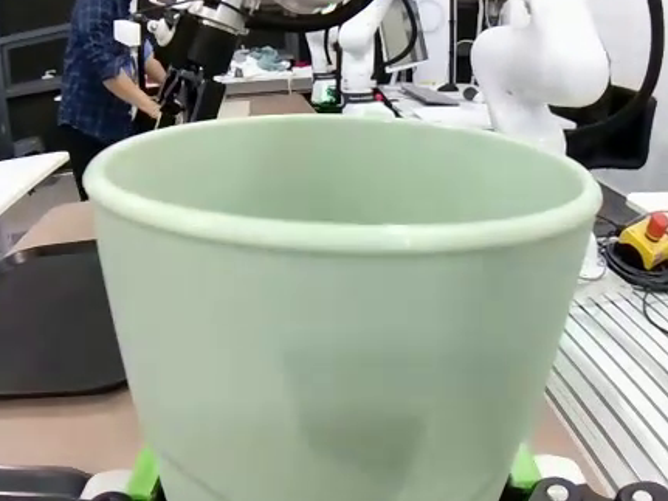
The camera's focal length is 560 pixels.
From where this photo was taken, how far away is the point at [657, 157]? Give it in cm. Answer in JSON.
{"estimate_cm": 289.4}
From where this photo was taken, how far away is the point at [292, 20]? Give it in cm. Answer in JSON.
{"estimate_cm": 60.3}
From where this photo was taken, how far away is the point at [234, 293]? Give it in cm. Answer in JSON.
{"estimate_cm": 6.0}
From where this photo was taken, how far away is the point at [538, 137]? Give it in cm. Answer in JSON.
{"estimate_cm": 78.1}
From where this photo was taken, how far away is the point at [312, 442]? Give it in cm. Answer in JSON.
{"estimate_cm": 6.8}
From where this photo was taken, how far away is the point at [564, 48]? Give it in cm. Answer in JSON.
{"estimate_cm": 66.7}
